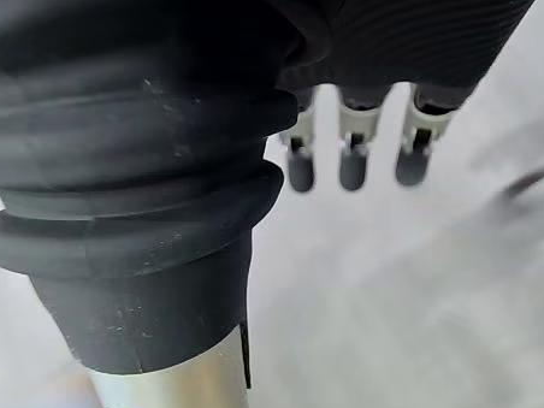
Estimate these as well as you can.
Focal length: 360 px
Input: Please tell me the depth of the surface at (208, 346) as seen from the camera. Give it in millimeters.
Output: 75
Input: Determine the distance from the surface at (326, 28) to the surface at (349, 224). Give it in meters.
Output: 0.559
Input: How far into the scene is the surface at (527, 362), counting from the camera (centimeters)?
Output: 48.1
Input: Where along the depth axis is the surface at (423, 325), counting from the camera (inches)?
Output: 21.9
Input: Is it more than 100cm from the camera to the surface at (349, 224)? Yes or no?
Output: no
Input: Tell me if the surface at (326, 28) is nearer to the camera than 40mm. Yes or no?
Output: no
